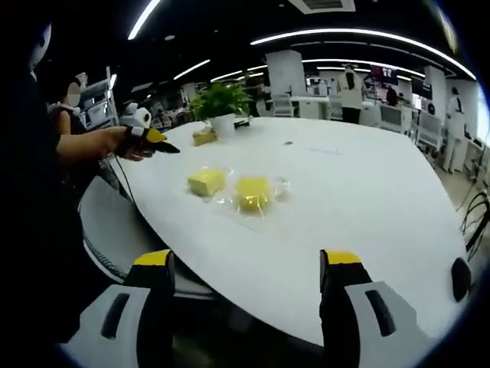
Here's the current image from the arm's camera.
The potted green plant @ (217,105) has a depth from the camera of 81.1 cm.
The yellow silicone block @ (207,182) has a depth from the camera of 41.1 cm.
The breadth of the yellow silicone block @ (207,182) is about 10.4 cm.
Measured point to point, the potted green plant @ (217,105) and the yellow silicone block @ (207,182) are 58.2 cm apart.
